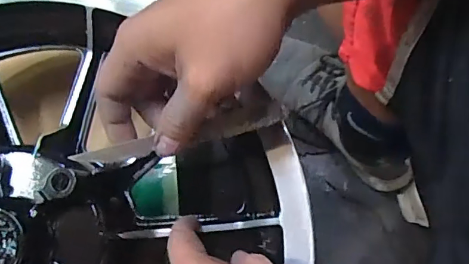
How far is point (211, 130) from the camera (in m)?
0.283
